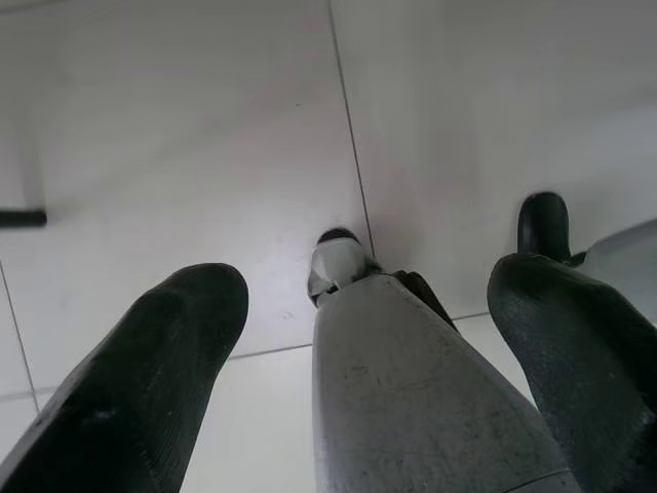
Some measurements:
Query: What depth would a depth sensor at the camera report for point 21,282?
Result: 24.3 inches
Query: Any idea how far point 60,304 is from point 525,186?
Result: 27.6 inches
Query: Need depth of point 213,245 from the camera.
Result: 23.6 inches
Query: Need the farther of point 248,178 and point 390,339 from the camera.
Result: point 248,178
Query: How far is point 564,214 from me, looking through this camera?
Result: 23.0 inches
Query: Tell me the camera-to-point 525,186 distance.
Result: 22.9 inches
